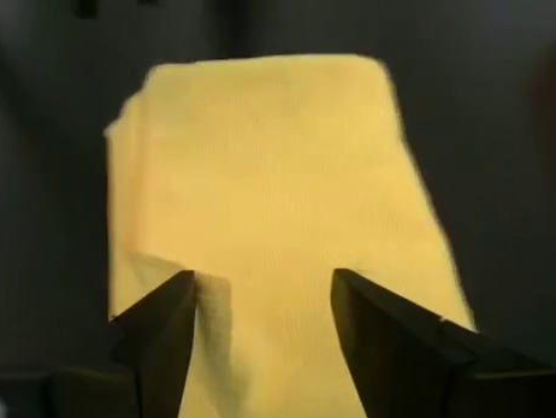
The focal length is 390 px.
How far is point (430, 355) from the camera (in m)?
0.063
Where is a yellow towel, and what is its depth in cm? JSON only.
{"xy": [267, 193], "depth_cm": 20.1}
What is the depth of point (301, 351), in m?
0.165
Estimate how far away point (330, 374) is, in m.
0.160
